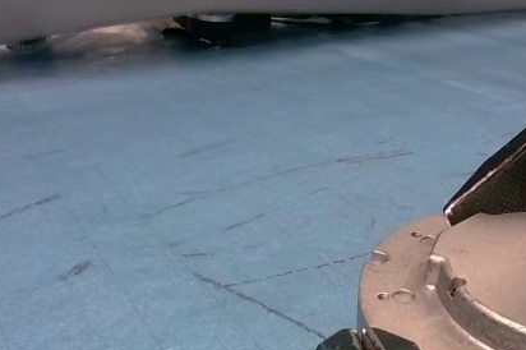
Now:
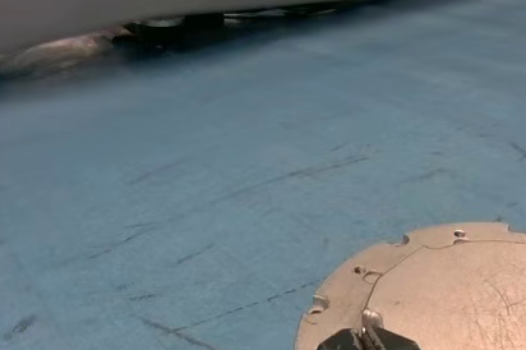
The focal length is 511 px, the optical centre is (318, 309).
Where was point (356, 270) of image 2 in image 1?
[413, 234]
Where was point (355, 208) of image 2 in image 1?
[401, 195]
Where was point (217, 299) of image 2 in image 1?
[267, 262]
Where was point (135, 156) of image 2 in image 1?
[186, 133]
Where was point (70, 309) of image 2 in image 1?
[124, 260]
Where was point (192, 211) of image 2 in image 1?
[241, 185]
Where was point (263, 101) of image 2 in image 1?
[310, 96]
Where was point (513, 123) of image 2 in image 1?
out of view
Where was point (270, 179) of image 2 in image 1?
[317, 163]
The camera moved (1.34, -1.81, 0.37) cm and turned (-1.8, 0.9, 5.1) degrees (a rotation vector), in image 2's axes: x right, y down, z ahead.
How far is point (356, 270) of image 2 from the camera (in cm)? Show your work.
In image 1: (413, 234)
Lens distortion: small
With the camera's turn undone = (413, 234) rotated by (1.8, -0.9, -5.1) degrees = (397, 210)
Shift in y = 210 - 270 = -60 px
Pixels from centre = 210 - 309 = -99 px
Depth = (focal length · move down - pixels from centre · move ahead) / shift = (511 · (-1.81) - (-99) · 0.37) / (-60) = (-924.91 - (-36.63)) / (-60) = -888.28 / (-60) = 14.8 cm
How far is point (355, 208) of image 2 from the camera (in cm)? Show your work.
In image 1: (401, 195)
Lens distortion: small
With the camera's turn undone = (401, 195) rotated by (1.8, -0.9, -5.1) degrees = (382, 172)
Shift in y = 172 - 208 = -36 px
Pixels from centre = 172 - 309 = -137 px
Depth = (focal length · move down - pixels from centre · move ahead) / shift = (511 · (-1.81) - (-137) · 0.37) / (-36) = (-924.91 - (-50.69)) / (-36) = -874.22 / (-36) = 24.3 cm
